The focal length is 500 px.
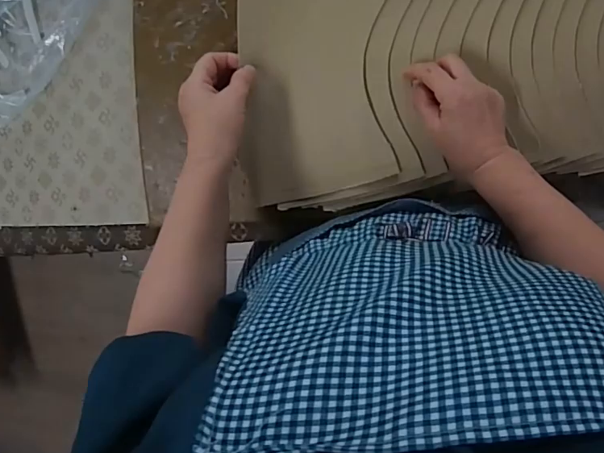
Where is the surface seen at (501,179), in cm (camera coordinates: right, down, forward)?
(18.0, -4.0, 42.3)

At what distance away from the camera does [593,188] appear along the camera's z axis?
1.195 metres

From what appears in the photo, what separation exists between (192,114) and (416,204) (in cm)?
23.6

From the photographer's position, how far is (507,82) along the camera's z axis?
19.03 inches

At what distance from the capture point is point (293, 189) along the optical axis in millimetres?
543

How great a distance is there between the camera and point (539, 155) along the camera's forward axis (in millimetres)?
497

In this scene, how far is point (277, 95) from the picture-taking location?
522 millimetres

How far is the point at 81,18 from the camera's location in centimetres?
56.0

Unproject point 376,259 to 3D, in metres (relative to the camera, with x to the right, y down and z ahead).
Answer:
(0.056, 0.025, 0.375)

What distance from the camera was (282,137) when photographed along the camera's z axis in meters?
0.533

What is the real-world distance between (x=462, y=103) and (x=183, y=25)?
0.334m

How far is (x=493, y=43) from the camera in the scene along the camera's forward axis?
18.73 inches

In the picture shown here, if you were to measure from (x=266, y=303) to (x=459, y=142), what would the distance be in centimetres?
24.5

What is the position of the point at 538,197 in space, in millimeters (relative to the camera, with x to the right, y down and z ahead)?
(207, -21, 402)

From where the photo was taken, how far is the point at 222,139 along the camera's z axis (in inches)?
18.11
